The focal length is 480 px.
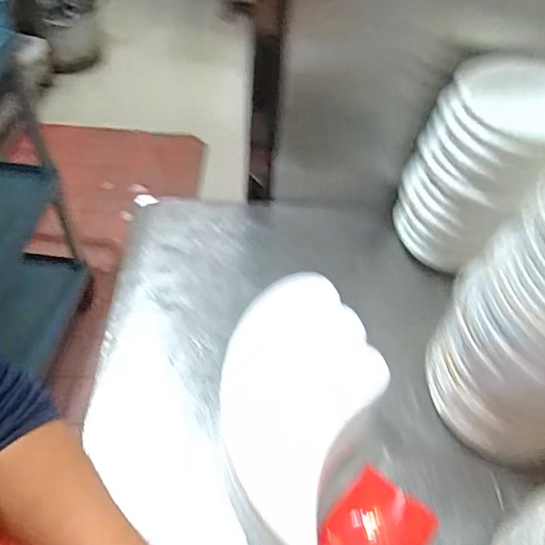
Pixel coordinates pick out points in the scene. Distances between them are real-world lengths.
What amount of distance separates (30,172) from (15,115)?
0.98m

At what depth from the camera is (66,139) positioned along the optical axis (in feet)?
7.21

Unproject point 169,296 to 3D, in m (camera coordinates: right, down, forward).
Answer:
(-0.156, 0.037, 0.719)

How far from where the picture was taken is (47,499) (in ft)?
0.99

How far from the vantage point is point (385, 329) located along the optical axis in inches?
31.57

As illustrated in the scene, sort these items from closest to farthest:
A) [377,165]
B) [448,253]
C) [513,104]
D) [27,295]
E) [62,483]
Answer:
[62,483], [513,104], [448,253], [377,165], [27,295]

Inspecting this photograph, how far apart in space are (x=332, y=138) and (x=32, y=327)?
3.717ft

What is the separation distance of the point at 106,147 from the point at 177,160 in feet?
1.09

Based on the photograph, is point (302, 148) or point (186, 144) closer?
point (302, 148)

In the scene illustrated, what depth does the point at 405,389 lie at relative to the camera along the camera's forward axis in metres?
0.78

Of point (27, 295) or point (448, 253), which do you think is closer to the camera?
point (448, 253)

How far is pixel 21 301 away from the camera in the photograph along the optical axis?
1.49m

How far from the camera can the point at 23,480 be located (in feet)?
0.99

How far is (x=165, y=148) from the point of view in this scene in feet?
7.67

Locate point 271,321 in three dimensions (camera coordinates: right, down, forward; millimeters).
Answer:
(-1, 60, 570)

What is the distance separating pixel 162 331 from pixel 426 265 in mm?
432

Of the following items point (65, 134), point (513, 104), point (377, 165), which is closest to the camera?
point (513, 104)

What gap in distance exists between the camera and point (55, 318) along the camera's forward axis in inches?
61.22

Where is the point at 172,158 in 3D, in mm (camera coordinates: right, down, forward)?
(-475, -535, 2277)

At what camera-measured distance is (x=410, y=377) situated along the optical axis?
0.78 meters

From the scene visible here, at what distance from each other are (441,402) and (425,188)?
325 mm

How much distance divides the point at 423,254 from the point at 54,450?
622 millimetres
